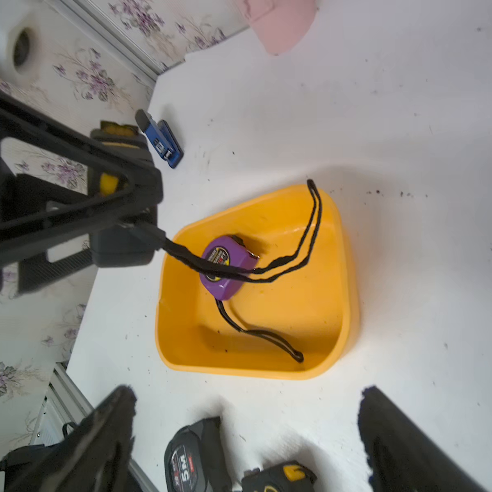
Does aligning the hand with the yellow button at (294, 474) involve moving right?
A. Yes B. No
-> A.
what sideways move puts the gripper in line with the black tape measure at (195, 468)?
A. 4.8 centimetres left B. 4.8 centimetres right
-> A.
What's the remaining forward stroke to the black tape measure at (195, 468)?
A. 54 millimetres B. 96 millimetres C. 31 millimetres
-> B.
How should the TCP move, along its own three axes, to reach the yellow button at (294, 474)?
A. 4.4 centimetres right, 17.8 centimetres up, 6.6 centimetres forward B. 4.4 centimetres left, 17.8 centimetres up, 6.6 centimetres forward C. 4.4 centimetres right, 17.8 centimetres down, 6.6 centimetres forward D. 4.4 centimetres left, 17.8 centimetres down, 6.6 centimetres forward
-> C.
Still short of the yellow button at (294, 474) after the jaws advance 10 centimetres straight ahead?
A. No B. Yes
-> A.
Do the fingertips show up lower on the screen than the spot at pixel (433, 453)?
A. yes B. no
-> B.
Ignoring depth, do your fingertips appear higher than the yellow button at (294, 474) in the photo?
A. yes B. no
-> A.
